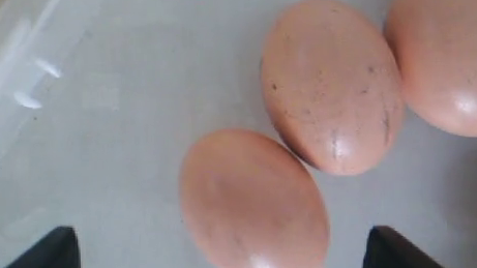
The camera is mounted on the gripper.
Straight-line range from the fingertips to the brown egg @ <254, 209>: 3 centimetres.
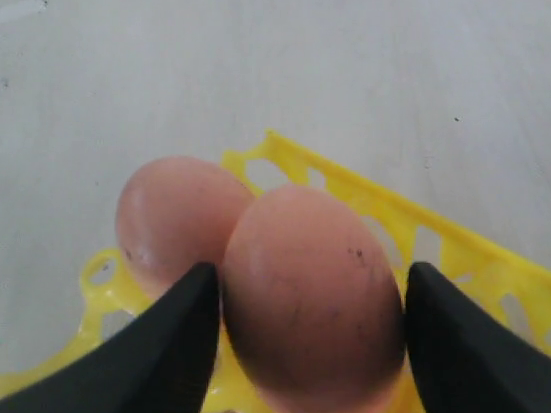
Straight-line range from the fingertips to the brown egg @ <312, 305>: 2 centimetres.
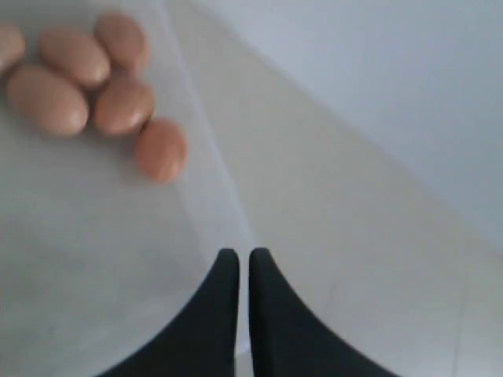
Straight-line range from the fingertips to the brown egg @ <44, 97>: 23 centimetres.
